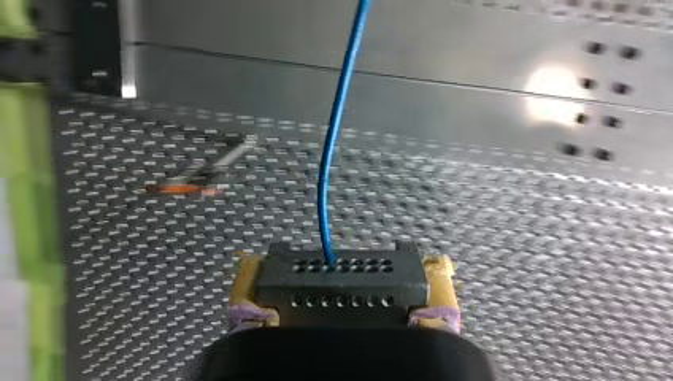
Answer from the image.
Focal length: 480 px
<question>Let me know the depth of point (51, 119). I need it in mm.</question>
<answer>464 mm</answer>
<question>Estimate depth: point (586, 169). I need it in mm.</question>
<answer>450 mm</answer>
<question>Next, the distance between point (80, 96) and point (134, 243). I need it in mm.</question>
<answer>154 mm</answer>
<question>Camera-to-point (278, 138) range, in mm?</question>
<answer>459 mm</answer>
<question>need distance point (278, 138) to point (586, 169)
I need it in mm.</question>
<answer>292 mm</answer>
<question>From this vantage point, how far off is point (546, 177), in mm?</question>
<answer>455 mm</answer>
<question>How far is point (134, 243) from me, looking through this camera, in mm?</question>
<answer>500 mm</answer>
<question>the depth at point (80, 96), in mm?</question>
<answer>455 mm</answer>
